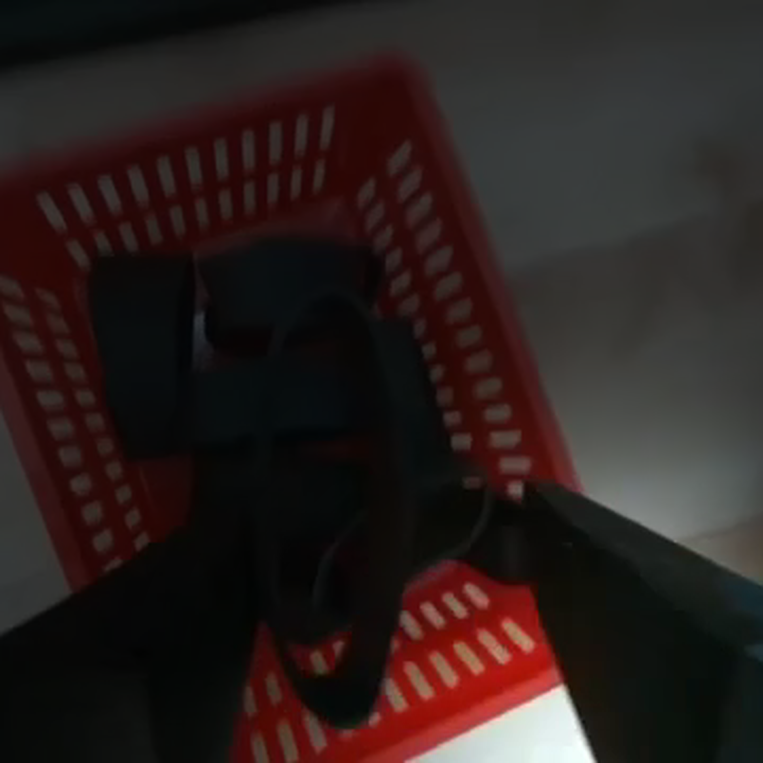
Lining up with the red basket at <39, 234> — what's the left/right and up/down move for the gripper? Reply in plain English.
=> Shift 8.3 centimetres to the left and 3.4 centimetres up.
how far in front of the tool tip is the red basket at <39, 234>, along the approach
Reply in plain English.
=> About 7.0 centimetres, forward only.
